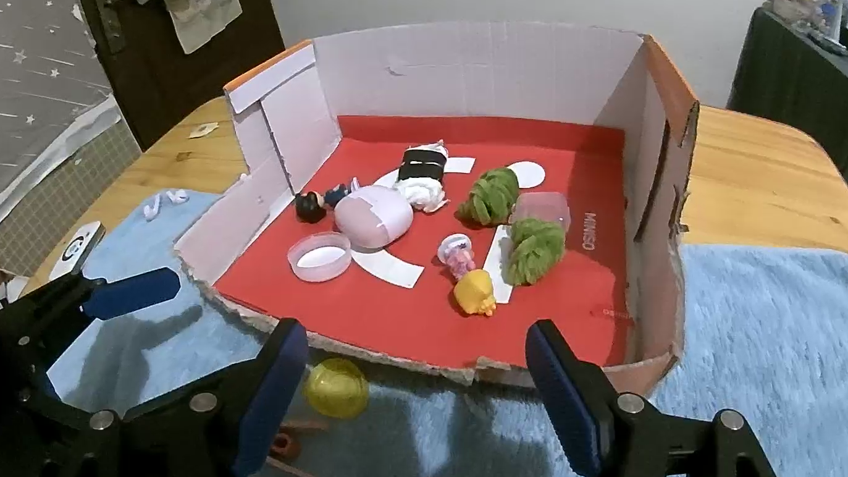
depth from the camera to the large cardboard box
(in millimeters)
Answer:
251
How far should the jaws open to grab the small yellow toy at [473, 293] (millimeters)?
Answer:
20
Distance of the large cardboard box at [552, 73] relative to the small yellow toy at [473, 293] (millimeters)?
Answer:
175
